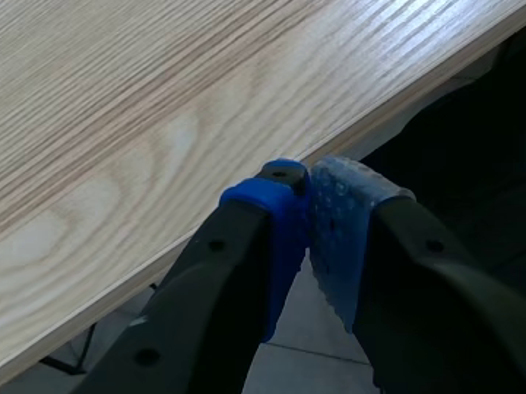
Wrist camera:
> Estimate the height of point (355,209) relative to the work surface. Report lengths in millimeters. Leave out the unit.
55
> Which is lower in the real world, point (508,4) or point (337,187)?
point (508,4)
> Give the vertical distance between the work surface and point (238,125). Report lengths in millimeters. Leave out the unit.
0
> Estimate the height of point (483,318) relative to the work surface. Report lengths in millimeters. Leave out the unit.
80
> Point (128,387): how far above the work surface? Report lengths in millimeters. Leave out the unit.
98
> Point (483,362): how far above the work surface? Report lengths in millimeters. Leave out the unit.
79
